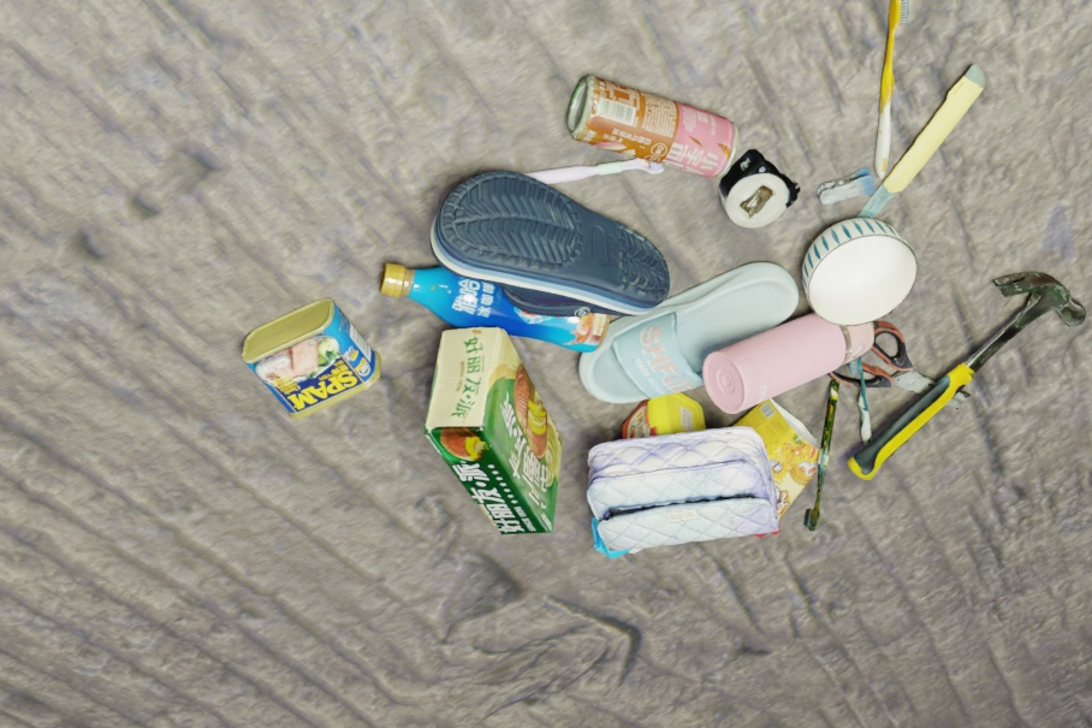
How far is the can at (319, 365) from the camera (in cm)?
106.5
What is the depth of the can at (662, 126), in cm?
98.5
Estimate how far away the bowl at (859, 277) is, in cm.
113.1
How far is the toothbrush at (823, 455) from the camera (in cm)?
123.6
